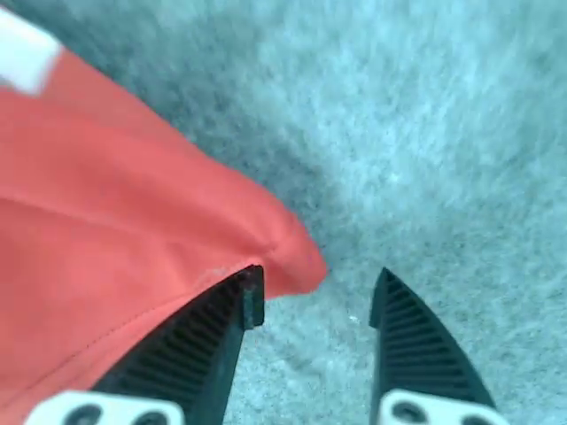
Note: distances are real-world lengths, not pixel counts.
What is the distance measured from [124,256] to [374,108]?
9.3 centimetres

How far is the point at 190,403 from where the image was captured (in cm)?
7.8

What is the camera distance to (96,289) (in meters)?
0.136

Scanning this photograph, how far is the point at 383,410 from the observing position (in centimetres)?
7.2

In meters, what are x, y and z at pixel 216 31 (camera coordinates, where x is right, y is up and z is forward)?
(-0.021, 0.049, 0.109)

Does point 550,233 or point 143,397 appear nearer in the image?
point 143,397

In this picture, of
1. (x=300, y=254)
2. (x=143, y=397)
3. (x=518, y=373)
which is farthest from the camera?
(x=518, y=373)

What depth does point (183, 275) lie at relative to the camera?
0.445ft

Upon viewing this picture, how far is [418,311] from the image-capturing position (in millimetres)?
105

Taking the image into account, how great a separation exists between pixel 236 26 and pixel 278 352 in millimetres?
117

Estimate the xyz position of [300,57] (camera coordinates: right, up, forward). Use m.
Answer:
(0.002, 0.043, 0.112)

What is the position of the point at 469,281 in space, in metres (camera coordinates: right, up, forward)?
(0.064, -0.025, 0.144)

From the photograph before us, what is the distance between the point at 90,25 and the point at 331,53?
6.6cm

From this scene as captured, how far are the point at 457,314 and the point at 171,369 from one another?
0.358ft

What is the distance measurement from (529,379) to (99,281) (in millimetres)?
171

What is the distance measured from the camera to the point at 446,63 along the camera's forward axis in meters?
0.112

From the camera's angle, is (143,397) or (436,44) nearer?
(143,397)

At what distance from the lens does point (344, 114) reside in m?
0.119

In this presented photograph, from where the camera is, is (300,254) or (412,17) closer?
(412,17)

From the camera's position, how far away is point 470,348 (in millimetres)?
157

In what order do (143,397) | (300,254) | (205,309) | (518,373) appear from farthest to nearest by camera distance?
1. (518,373)
2. (300,254)
3. (205,309)
4. (143,397)

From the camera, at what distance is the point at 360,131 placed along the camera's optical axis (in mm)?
121

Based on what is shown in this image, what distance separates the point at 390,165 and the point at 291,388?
10.1 cm
